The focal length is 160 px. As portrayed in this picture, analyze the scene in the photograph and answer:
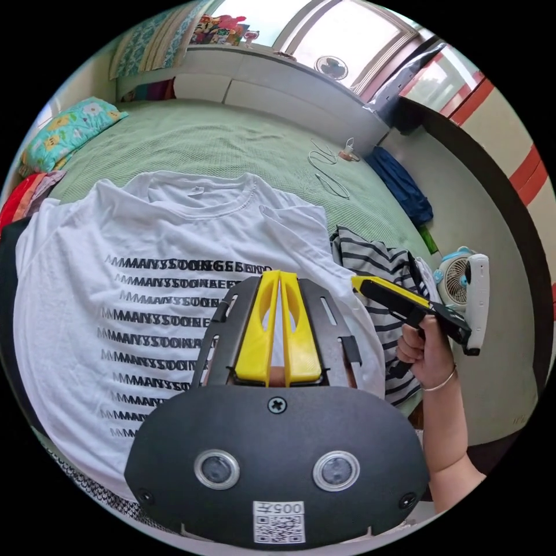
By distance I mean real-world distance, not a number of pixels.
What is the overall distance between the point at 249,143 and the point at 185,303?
631 mm

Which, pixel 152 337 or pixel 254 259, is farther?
pixel 254 259

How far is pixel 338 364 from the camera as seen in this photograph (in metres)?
0.064

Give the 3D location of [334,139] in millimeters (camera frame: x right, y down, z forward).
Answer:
(465, -1216, 1045)

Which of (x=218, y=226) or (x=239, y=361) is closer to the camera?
(x=239, y=361)

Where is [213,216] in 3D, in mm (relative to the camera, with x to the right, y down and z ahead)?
(-123, -118, 271)

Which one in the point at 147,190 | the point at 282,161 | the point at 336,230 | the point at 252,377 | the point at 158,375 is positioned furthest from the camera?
the point at 282,161

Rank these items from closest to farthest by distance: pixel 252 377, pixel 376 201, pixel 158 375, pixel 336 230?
pixel 252 377 < pixel 158 375 < pixel 336 230 < pixel 376 201

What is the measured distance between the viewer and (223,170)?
1.124 ft

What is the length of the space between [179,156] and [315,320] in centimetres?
51.8

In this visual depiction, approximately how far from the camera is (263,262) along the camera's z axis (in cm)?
27.9

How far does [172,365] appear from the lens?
0.163 m

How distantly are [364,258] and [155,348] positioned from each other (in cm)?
41.5

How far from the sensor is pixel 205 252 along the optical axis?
0.780ft

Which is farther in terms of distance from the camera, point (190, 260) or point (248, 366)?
point (190, 260)

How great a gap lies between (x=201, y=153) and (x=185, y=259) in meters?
0.363

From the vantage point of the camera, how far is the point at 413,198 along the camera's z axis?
88.3 centimetres

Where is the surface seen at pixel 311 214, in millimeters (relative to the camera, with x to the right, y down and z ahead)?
(75, -159, 367)

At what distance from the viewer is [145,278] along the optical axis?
0.187 m

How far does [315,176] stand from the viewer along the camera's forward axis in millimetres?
545

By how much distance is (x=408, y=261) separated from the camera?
1.259ft

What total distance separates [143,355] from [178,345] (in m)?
0.052

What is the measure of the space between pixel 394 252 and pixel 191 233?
0.527 meters
